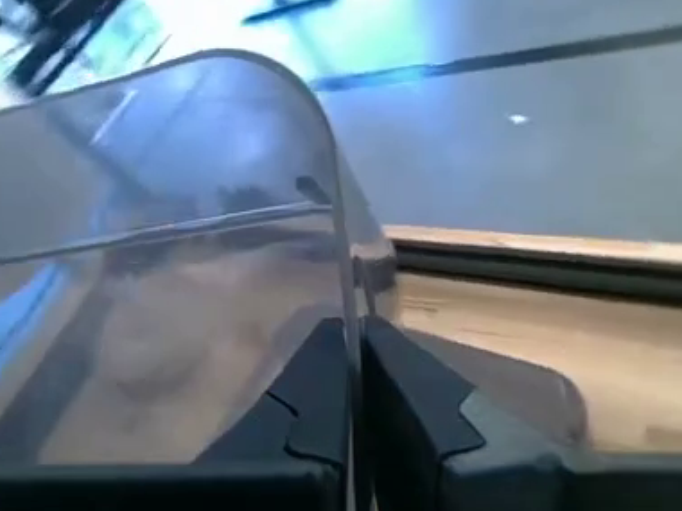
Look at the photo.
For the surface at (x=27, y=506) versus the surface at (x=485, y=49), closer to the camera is the surface at (x=27, y=506).
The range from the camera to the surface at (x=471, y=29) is 226.7 cm.
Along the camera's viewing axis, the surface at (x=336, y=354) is 8.8 cm out.
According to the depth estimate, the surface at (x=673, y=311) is 34.8 cm from the camera.
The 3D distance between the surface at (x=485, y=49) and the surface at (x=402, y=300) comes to 192.3 cm.
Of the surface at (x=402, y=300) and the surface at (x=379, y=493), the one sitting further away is the surface at (x=402, y=300).
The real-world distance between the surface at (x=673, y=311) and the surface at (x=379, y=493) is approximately 32.1 cm.
